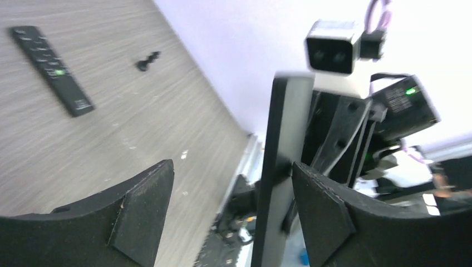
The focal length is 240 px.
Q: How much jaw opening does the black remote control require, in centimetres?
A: For the black remote control, the width is 4cm.
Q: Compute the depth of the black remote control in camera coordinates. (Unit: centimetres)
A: Relative to the camera, the black remote control sits at a depth of 36cm.
